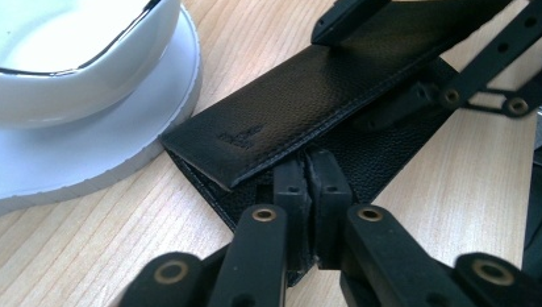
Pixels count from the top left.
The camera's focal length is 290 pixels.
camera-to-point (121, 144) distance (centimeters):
14.8
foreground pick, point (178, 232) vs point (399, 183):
point (178, 232)
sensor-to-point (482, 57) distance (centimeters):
11.1
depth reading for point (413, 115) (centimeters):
12.3
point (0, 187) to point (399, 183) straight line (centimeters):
20.7
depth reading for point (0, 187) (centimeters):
13.1
